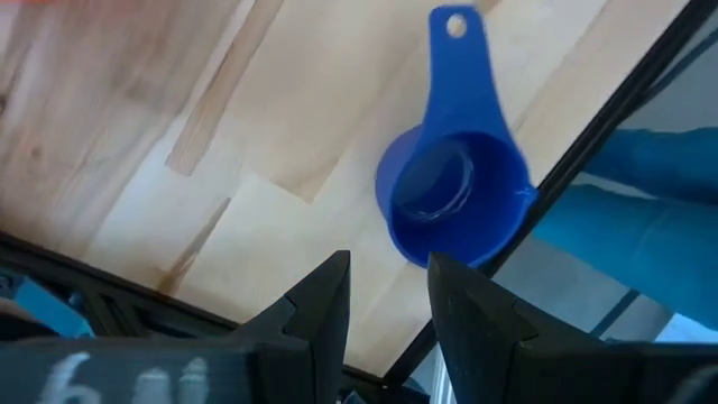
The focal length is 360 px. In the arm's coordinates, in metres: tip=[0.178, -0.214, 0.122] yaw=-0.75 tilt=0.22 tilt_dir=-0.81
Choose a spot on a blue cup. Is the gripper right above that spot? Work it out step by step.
Blue cup: pixel (454, 190)
Spot straight below the gripper: (330, 161)
Error right in the image ≈ 0.085 m
Error up in the image ≈ -0.024 m
Image right, in the arm's axes = (cos(yaw), sin(yaw)) = (cos(-0.75), sin(-0.75)) = (0.732, -0.682)
Image up, in the arm's axes = (-sin(yaw), cos(yaw)) = (0.682, 0.732)
Move = error right × image right + error up × image up = 0.085 × (0.732, -0.682) + (-0.024) × (0.682, 0.732) = (0.046, -0.076) m
Goal = tip + move = (0.178, -0.214) + (0.046, -0.076) = (0.224, -0.290) m
Length of the move = √(0.046² + (-0.076)²) = 0.089 m
Lined up (within 0.02 m)? 0.089 ≥ 0.02, so no
